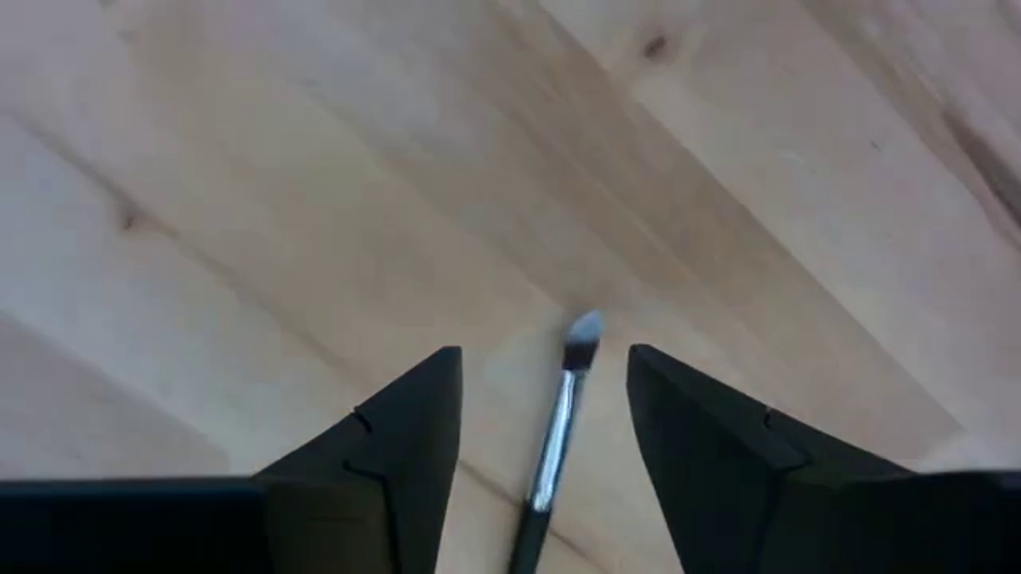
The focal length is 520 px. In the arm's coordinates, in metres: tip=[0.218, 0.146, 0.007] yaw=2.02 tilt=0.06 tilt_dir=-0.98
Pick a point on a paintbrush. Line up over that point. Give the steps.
Paintbrush: at (586, 327)
Spot straight below the gripper: (556, 332)
Offset right in the picture ≈ 0.008 m
Offset up in the picture ≈ 0.002 m
Picture right, in the arm's axes = (cos(yaw), sin(yaw)) = (cos(2.02), sin(2.02)) = (-0.434, 0.901)
Picture up, in the arm's axes = (-sin(yaw), cos(yaw)) = (-0.901, -0.434)
Move = offset right × picture right + offset up × picture up = 0.008 × (-0.434, 0.901) + 0.002 × (-0.901, -0.434) = (-0.005, 0.006) m
New position = tip + move = (0.218, 0.146) + (-0.005, 0.006) = (0.213, 0.152) m
Length of the move = √((-0.005)² + 0.006²) = 0.008 m
Already lined up (within 0.02 m)? 0.008 < 0.02, so yes
